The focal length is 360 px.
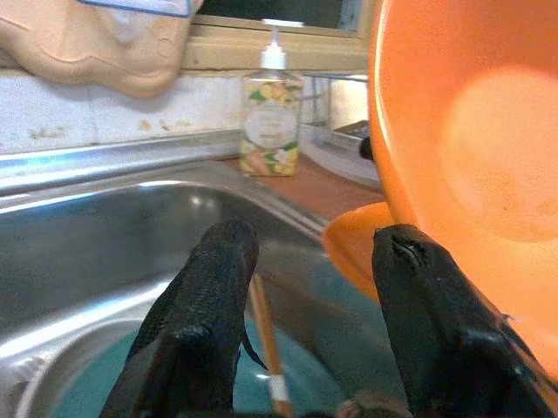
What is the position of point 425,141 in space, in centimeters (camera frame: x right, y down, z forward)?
(6.1, -2.9, 15.1)

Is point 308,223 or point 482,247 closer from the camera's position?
point 482,247

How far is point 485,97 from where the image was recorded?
6.34 inches

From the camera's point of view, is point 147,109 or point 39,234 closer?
point 39,234

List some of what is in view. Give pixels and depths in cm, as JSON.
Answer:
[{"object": "soap bottle", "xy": [272, 122], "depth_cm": 42.7}, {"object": "chopstick", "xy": [266, 344], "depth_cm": 35.0}]

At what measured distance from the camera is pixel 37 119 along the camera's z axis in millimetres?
386

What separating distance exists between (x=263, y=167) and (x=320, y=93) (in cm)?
18.6

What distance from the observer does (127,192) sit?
0.39 metres

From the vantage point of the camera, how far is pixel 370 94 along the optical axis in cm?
13.3

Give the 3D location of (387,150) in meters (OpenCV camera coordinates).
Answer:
(0.041, -0.023, 0.137)

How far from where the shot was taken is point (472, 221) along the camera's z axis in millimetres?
160

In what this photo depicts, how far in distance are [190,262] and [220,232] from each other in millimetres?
15

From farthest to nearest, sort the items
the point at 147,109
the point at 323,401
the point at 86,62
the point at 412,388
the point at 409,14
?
the point at 147,109, the point at 86,62, the point at 323,401, the point at 409,14, the point at 412,388

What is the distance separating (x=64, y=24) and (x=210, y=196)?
0.23 meters

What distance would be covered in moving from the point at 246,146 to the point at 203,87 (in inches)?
4.80

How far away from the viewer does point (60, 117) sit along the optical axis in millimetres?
398

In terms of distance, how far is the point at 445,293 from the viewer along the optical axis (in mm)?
66

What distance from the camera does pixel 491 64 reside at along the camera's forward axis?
159mm
